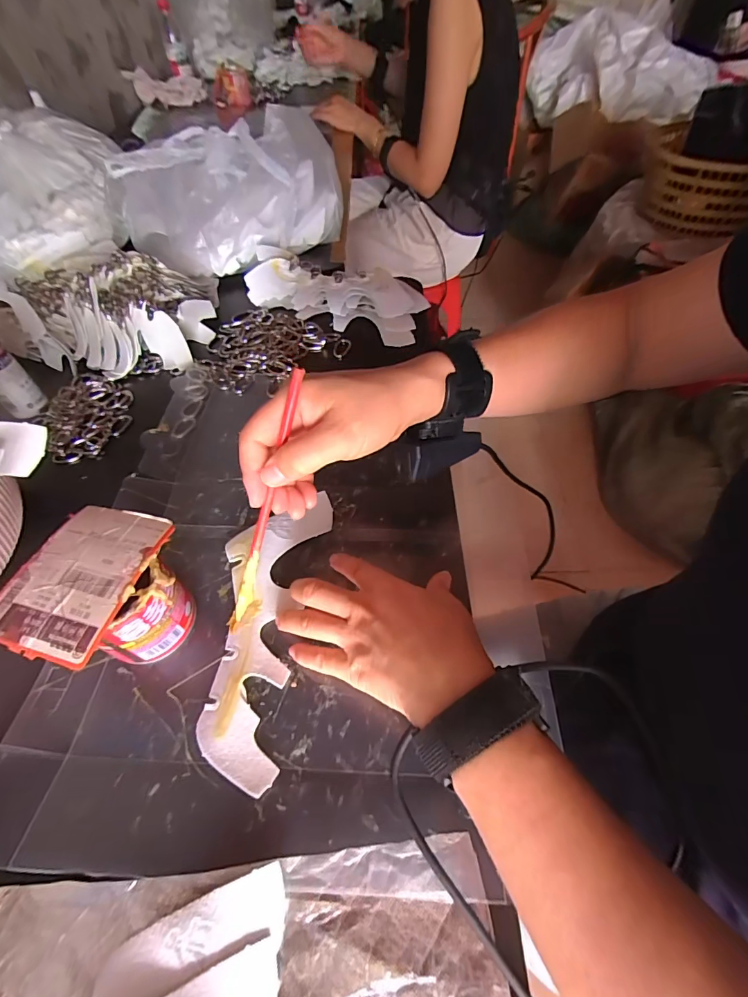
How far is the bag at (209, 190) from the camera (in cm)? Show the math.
Endpoints: (117, 223), (333, 155)
Actual span ≈ 33.4 cm
Span in pixels = √((333 - 117)² + (223 - 155)²) = 226 px
Focal length ≈ 420 px
Depth = focal length · actual span / span in pixels = 420 · 33.4 / 226 = 62.1 cm
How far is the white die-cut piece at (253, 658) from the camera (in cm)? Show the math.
Endpoints: (319, 492), (251, 797)
Actual span ≈ 23.3 cm
Span in pixels = √((319 - 251)² + (797 - 492)²) = 312 px
Depth = focal length · actual span / span in pixels = 420 · 23.3 / 312 = 31.4 cm
